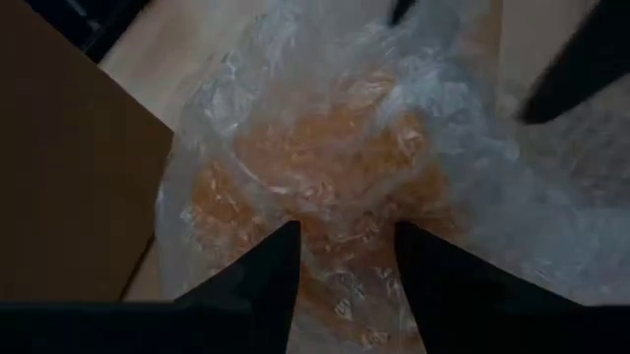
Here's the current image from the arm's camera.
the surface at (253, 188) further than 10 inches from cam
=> no
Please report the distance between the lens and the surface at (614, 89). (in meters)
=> 0.171 meters
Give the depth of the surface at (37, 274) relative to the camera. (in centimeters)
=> 16.9 centimeters
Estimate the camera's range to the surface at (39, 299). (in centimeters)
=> 17.1 centimeters
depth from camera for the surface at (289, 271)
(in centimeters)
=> 8.4 centimeters
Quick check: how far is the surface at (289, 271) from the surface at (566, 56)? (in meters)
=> 0.101 meters
